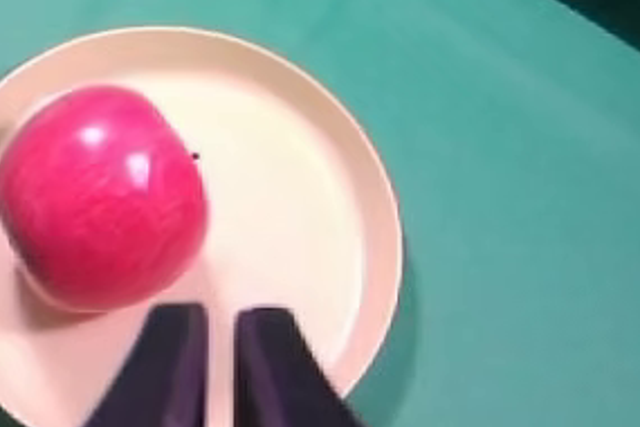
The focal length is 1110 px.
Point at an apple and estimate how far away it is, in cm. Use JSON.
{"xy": [97, 192], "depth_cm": 35.9}
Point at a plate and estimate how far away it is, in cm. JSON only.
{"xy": [302, 239], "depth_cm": 44.7}
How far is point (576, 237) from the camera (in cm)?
46.9
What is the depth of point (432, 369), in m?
0.430
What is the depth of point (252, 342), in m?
0.105
